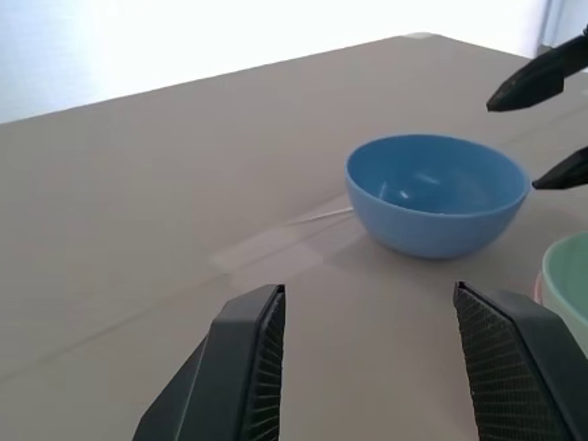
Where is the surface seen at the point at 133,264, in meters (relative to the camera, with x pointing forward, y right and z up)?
(0.384, -0.115, -0.032)

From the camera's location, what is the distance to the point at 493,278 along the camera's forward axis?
0.35 metres

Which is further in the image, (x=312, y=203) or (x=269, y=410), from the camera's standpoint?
(x=312, y=203)

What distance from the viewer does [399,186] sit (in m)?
0.44

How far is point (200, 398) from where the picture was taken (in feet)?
0.21

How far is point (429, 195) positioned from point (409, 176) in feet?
0.08

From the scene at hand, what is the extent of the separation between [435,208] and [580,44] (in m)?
0.16

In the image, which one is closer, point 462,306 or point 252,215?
point 462,306

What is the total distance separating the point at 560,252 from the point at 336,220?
0.18m

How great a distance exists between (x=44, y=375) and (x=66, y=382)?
0.01 meters

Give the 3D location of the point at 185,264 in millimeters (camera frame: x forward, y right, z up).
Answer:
(381, -77, -32)

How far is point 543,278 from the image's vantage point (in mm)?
263

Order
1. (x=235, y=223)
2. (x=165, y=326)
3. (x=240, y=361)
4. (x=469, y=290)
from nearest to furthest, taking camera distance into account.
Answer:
(x=240, y=361)
(x=469, y=290)
(x=165, y=326)
(x=235, y=223)

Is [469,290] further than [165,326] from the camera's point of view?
No

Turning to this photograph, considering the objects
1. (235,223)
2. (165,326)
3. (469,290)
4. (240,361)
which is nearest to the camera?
(240,361)

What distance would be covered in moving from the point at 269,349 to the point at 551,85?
1.136 ft

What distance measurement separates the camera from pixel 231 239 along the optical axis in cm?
40.6

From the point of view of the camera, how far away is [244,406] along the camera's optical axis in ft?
0.21

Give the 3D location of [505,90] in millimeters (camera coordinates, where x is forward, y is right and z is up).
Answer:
(364, 146, 90)

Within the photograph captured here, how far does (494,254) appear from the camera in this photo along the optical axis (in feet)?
1.23

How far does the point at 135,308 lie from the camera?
0.34 metres

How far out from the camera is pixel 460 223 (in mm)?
343

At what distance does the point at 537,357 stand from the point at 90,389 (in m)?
0.27
